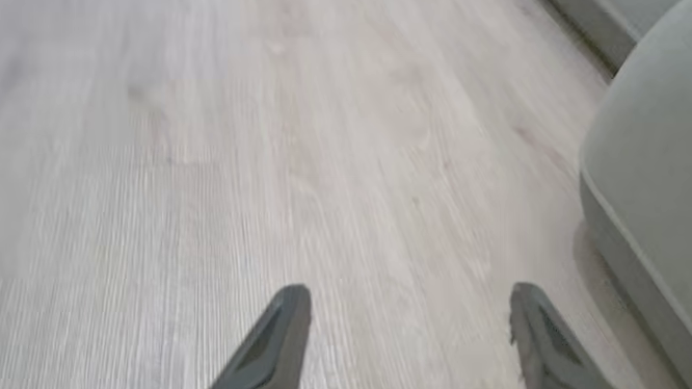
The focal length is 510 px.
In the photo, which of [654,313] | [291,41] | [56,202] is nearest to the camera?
[654,313]

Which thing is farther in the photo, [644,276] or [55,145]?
[55,145]

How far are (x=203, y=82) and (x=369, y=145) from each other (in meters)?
0.267

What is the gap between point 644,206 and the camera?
0.433 metres

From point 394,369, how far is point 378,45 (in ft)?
1.978

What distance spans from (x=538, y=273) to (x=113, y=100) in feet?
1.992

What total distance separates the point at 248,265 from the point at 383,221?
16.5cm

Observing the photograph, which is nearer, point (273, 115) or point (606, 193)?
point (606, 193)

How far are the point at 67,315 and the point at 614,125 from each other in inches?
22.06

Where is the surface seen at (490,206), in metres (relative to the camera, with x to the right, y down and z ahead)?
(0.187, 0.015, 0.644)

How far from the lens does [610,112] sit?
1.592 ft

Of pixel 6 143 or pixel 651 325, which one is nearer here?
pixel 651 325

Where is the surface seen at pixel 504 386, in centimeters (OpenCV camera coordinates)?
(15.3, 18.7, 46.7)

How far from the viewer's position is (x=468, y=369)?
1.579 ft

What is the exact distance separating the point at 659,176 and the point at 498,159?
0.300 m

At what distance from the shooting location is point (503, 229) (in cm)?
61.6

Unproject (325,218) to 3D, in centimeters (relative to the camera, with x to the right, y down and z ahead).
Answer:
(-2.4, 2.9, 61.7)

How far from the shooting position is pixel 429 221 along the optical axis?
62.1 centimetres

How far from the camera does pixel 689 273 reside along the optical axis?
0.384 meters

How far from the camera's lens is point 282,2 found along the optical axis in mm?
985

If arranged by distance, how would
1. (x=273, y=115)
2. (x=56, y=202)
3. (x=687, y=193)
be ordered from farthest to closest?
(x=273, y=115) → (x=56, y=202) → (x=687, y=193)

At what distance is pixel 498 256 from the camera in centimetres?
58.6

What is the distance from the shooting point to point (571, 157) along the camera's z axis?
71.6 cm
